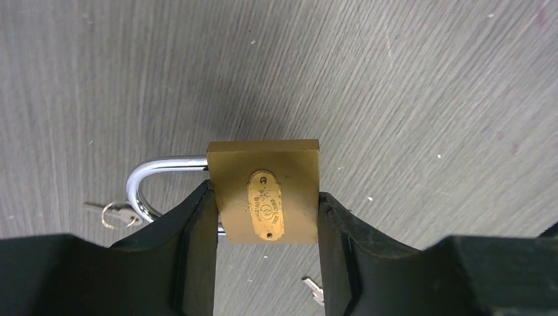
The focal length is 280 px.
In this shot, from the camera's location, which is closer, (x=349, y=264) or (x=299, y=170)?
(x=349, y=264)

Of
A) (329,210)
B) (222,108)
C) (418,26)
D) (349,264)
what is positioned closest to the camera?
(349,264)

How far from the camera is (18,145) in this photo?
178mm

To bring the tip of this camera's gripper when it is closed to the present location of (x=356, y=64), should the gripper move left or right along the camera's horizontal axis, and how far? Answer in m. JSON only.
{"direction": "right", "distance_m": 0.043}

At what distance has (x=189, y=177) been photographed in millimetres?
187

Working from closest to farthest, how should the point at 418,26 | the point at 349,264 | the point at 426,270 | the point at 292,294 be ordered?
the point at 426,270 < the point at 349,264 < the point at 418,26 < the point at 292,294

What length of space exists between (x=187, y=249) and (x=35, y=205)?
20.1 cm

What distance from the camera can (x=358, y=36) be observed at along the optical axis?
0.451 ft

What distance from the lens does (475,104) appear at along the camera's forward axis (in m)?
0.153

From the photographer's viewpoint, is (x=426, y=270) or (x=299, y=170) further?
(x=299, y=170)

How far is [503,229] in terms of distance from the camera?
0.663 ft

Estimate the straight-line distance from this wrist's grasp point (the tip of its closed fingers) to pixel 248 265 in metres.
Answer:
0.112

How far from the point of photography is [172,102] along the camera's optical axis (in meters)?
0.159

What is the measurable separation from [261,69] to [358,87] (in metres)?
0.052

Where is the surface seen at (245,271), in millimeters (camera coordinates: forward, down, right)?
(239, 95, -29)

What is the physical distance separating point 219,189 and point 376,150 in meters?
0.097

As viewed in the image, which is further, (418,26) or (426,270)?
(418,26)

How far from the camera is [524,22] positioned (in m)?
0.131

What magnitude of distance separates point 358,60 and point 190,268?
12.2 centimetres

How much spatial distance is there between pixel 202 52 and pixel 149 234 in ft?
0.320

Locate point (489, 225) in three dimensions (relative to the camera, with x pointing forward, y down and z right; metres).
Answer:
(0.201, 0.048, 0.150)

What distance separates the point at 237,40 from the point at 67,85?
0.100 meters

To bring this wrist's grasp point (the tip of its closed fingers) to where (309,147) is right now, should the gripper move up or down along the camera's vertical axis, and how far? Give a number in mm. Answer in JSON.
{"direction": "up", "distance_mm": 23}

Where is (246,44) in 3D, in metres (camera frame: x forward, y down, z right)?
(0.141, -0.057, -0.016)

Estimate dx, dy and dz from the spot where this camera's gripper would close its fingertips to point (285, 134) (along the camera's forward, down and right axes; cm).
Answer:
(1.9, -3.3, 0.7)

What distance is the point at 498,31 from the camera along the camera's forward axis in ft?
0.439

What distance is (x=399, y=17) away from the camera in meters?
0.132
